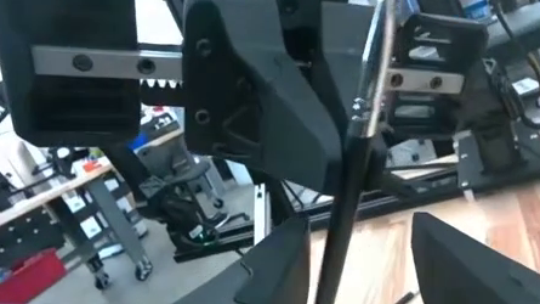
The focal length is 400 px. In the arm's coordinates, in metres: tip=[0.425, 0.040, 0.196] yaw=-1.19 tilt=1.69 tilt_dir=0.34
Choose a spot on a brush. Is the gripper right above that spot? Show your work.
Brush: at (347, 180)
Going straight down, the gripper lands at: (361, 224)
Offset right in the image: about 0.001 m
Offset up in the image: about -0.008 m (measured in the arm's xy plane; from this camera angle, the point appears above the landing spot)
Image right, in the arm's axes = (cos(yaw), sin(yaw)) = (cos(-1.19), sin(-1.19)) = (0.372, -0.928)
Image up, in the arm's axes = (-sin(yaw), cos(yaw)) = (0.928, 0.372)
Move = offset right * image right + offset up * image up = 0.001 * (0.372, -0.928) + (-0.008) * (0.928, 0.372) = (-0.007, -0.004) m
New position = tip + move = (0.425, 0.040) + (-0.007, -0.004) = (0.418, 0.036) m
Distance to move = sqrt((-0.007)^2 + (-0.004)^2) = 0.008 m
Lined up (within 0.02 m)? 0.008 < 0.02, so yes
